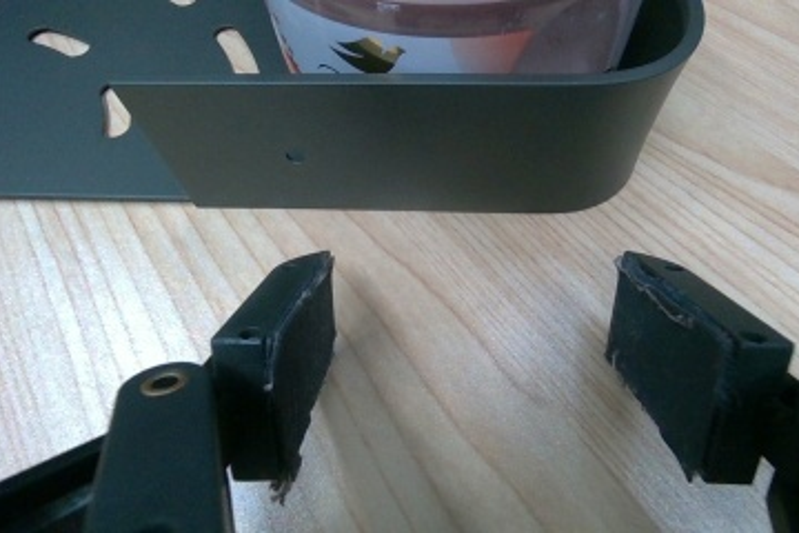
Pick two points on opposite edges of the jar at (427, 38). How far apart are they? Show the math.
True size ~ 7.7 cm
Edges: (280, 38), (629, 38)
Size in pixels = 629 - 280 = 349 px
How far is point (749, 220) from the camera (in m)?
0.12
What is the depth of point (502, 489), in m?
0.09
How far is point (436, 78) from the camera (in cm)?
9.2
